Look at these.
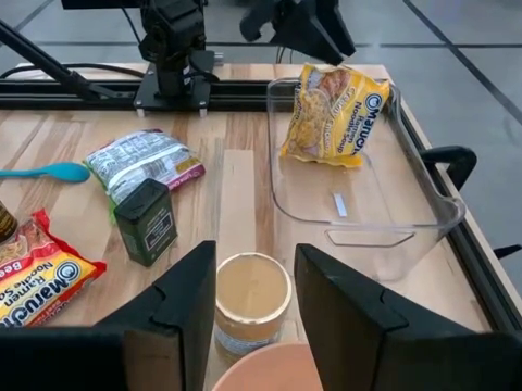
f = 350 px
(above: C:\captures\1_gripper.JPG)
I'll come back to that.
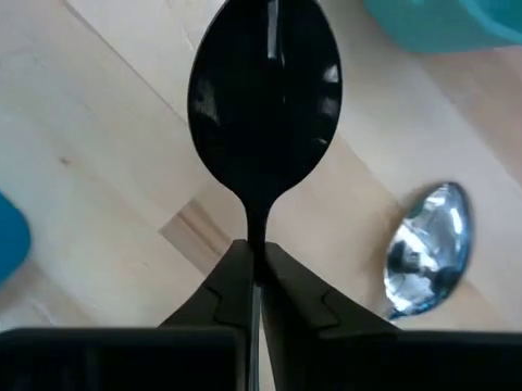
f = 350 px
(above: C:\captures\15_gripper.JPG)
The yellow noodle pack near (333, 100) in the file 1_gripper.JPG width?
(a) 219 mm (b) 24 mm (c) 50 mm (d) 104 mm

(d)

